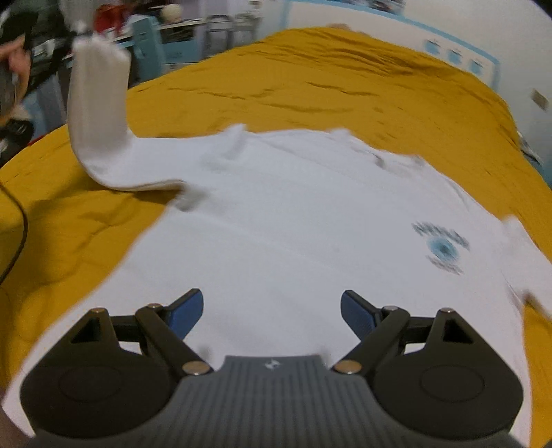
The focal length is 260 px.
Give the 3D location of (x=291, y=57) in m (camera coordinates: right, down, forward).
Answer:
(0.080, -0.947, 1.159)

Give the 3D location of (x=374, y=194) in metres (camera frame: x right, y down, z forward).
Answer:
(0.133, -0.052, 0.333)

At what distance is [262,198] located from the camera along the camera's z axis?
318 millimetres

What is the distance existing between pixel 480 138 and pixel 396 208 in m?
0.76

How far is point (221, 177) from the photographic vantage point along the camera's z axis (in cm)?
33.8

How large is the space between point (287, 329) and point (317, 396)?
152mm

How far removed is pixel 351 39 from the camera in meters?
1.22

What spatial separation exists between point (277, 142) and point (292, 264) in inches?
9.90

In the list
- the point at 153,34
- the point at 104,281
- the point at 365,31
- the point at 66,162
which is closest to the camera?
the point at 104,281

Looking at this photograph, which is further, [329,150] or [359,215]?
[329,150]

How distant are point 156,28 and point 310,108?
3.391 ft

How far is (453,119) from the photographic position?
785 mm

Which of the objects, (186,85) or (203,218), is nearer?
(203,218)

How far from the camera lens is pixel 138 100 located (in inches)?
23.81

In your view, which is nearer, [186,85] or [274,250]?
[274,250]

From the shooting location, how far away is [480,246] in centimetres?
27.2

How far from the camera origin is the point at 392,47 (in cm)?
116.9

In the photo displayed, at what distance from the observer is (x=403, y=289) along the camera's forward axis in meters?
0.23

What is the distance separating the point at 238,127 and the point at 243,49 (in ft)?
3.58

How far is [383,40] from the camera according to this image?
4.470ft

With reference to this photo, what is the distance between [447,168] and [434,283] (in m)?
0.37

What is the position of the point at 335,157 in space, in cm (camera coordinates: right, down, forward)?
(9.4, -12.0, 39.4)

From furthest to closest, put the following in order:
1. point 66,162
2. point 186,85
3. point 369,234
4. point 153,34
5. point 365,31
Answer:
point 365,31 > point 153,34 > point 186,85 > point 66,162 > point 369,234
